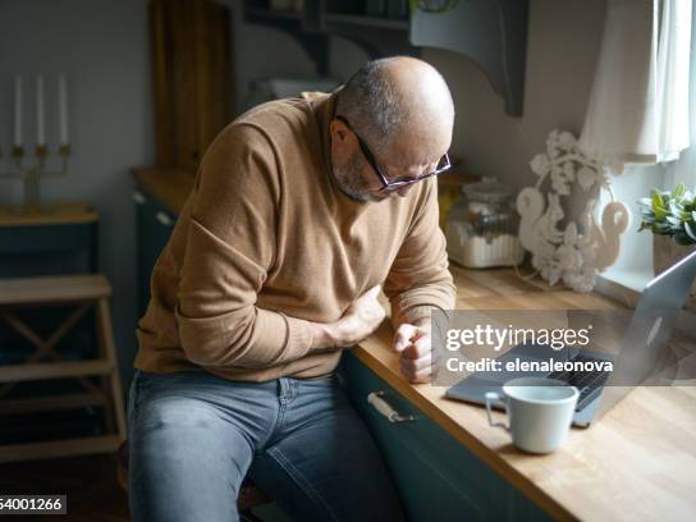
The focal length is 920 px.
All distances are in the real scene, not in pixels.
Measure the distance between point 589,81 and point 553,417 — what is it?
1016 mm

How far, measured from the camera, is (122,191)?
139 inches

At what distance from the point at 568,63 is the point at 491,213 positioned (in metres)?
0.38

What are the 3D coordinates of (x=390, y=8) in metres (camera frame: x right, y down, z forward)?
(0.11, -0.67, 2.42)

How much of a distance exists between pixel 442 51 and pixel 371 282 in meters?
1.04

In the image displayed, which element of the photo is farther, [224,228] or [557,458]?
[224,228]

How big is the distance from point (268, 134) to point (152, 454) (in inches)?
22.0

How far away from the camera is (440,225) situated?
2228 mm

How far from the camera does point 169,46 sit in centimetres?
343

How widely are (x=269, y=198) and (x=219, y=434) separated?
416 mm

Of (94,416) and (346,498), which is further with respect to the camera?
(94,416)

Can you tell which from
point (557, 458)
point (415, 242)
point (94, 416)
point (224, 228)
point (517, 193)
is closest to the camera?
point (557, 458)

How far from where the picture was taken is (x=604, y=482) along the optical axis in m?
1.14

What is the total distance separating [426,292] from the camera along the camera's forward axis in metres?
1.77

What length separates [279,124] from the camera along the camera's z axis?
157cm

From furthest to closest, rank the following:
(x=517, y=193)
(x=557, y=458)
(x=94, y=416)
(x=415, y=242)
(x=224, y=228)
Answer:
(x=94, y=416) → (x=517, y=193) → (x=415, y=242) → (x=224, y=228) → (x=557, y=458)

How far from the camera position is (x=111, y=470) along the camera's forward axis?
300 centimetres

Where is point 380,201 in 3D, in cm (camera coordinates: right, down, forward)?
(6, -11, 162)

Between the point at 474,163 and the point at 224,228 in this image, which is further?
the point at 474,163

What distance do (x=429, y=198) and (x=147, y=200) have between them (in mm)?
1666

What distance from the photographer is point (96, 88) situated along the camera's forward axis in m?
3.41

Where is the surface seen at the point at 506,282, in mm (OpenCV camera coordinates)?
(351, 47, 2038)

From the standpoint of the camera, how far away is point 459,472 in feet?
4.58
